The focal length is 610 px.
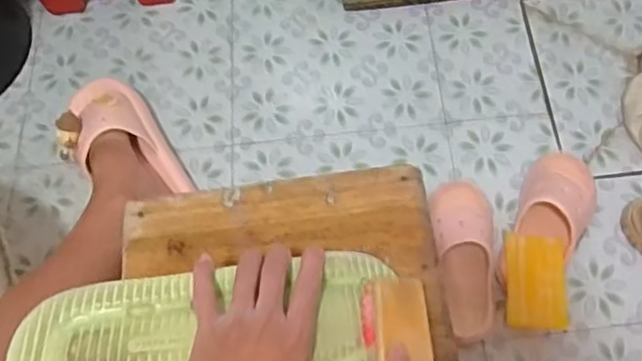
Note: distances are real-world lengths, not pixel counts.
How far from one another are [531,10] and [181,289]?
2.379 feet

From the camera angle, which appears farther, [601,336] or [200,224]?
[601,336]

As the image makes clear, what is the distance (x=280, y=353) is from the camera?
15.99 inches

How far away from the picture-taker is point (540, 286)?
27.31 inches

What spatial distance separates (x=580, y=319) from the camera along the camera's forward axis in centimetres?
72.8

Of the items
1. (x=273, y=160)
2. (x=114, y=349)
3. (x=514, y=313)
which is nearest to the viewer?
(x=114, y=349)

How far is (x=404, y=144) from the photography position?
849 mm

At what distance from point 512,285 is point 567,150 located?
241 mm

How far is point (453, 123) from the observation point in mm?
858

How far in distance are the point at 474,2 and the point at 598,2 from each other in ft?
0.657

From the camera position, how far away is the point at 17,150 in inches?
35.92

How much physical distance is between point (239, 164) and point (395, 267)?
395 millimetres

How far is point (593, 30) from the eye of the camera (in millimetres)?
909

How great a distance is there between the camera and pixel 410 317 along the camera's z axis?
452 millimetres

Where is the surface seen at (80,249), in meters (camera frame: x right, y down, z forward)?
(-0.245, 0.070, 0.662)

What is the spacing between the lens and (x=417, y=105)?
0.874 metres

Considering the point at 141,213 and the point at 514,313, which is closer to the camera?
the point at 141,213

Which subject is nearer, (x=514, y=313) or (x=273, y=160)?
(x=514, y=313)

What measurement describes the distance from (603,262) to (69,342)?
24.43 inches

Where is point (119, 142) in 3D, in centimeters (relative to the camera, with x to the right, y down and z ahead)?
(-24.8, -4.8, 78.7)

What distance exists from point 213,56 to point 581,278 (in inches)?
24.26

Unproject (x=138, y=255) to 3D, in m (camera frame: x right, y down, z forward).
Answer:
(-0.155, 0.063, 0.548)

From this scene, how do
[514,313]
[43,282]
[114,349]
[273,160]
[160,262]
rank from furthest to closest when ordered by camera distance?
[273,160], [514,313], [43,282], [160,262], [114,349]
